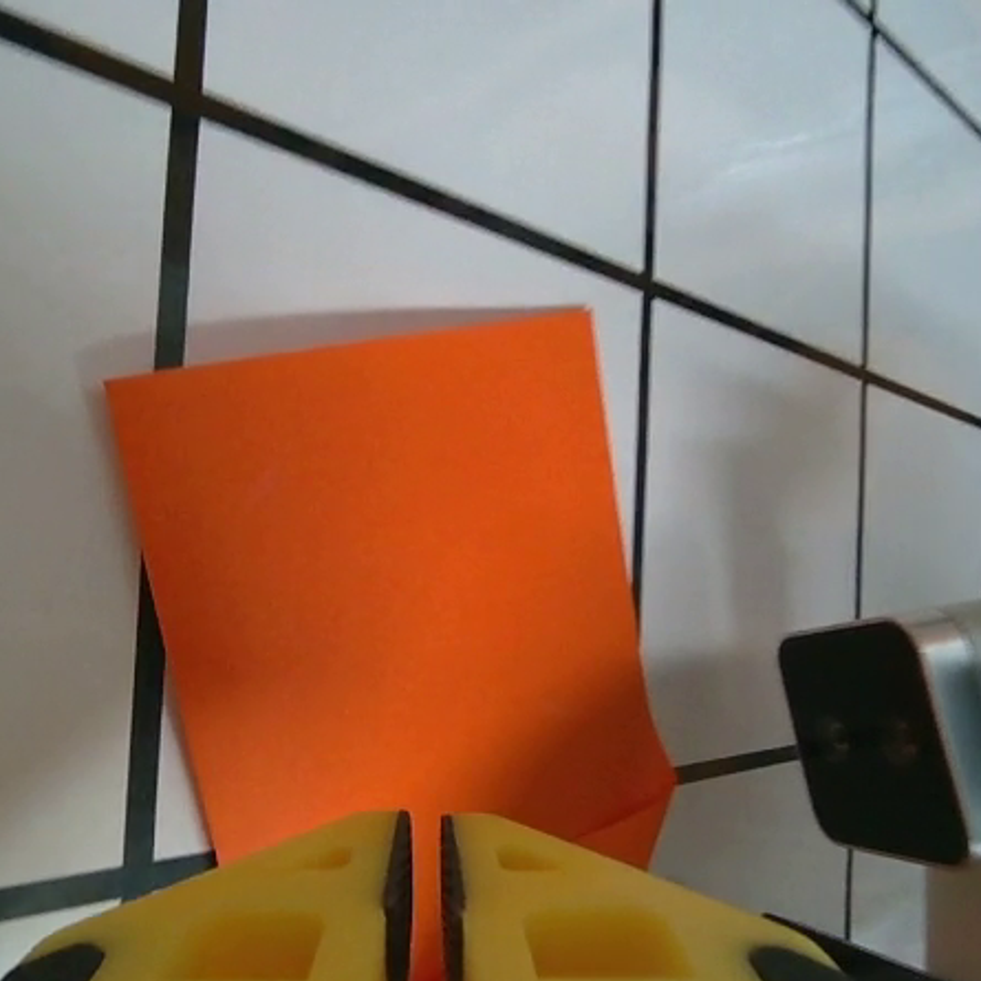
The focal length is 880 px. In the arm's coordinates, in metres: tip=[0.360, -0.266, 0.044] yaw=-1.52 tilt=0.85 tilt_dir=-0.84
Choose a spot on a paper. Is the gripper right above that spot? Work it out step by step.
Paper: pixel (378, 523)
Spot straight below the gripper: (261, 789)
Offset right in the picture: about 0.020 m
Offset up in the picture: about 0.037 m
Picture right, in the arm's axes = (cos(yaw), sin(yaw)) = (cos(-1.52), sin(-1.52)) = (0.051, -0.999)
Picture up, in the arm's axes = (-sin(yaw), cos(yaw)) = (0.999, 0.051)
Move = offset right * picture right + offset up * picture up = 0.020 * (0.051, -0.999) + 0.037 * (0.999, 0.051) = (0.038, -0.018) m
New position = tip + move = (0.360, -0.266) + (0.038, -0.018) = (0.398, -0.284) m
Length of the move = sqrt(0.038^2 + (-0.018)^2) = 0.042 m
Lined up (within 0.02 m)? 0.042 >= 0.02, so no
